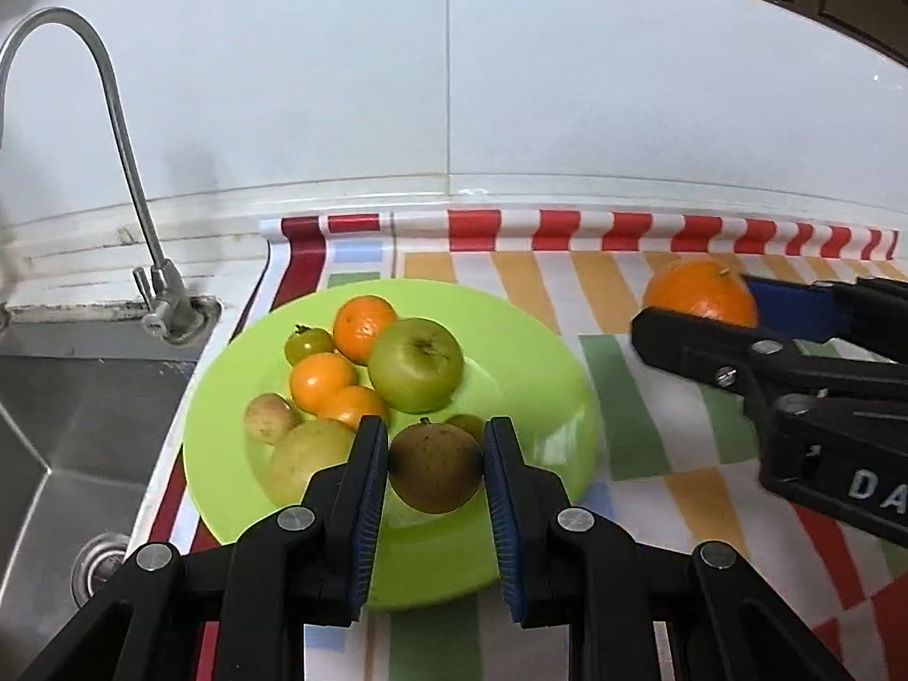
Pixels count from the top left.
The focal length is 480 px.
(1) To look directly at the striped cloth at (673, 466), should a person facing the camera head-on turn right or left?
Solution: Left
(2) Does a rightward nudge carry the striped cloth at (673, 466) away from the centre or toward the centre of the image?
Solution: Away from the centre
